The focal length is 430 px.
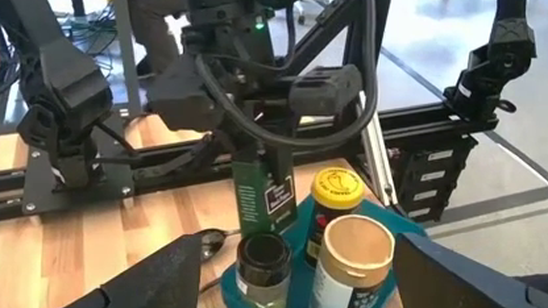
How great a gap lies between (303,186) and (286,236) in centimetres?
13.0

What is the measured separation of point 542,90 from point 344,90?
290.2 centimetres

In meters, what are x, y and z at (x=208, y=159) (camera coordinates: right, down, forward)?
(-0.085, 0.008, 0.555)

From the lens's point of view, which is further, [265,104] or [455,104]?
[455,104]

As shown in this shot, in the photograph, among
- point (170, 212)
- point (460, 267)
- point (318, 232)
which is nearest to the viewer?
point (460, 267)

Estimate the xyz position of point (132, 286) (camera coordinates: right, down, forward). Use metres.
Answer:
(-0.025, 0.023, 0.073)

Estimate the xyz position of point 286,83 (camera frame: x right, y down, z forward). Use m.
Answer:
(0.009, -0.051, 0.315)

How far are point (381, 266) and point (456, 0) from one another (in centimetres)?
407.7

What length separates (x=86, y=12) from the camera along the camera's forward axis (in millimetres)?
2987

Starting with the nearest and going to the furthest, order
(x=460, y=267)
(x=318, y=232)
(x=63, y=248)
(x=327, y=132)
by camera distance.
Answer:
(x=460, y=267), (x=318, y=232), (x=63, y=248), (x=327, y=132)

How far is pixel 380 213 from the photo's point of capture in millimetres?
451

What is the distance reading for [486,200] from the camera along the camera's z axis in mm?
1807

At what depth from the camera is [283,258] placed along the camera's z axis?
33.5 cm

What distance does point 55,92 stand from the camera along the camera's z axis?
417mm

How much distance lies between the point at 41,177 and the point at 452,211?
63.12 inches

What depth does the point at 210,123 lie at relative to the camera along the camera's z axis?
28.9 centimetres

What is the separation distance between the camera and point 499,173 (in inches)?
77.44

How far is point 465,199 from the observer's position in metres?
1.808

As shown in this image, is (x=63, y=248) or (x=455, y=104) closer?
(x=63, y=248)

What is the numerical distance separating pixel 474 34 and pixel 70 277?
337.5 centimetres

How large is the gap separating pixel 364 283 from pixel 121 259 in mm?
267

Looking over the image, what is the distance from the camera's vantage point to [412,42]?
302.9 cm
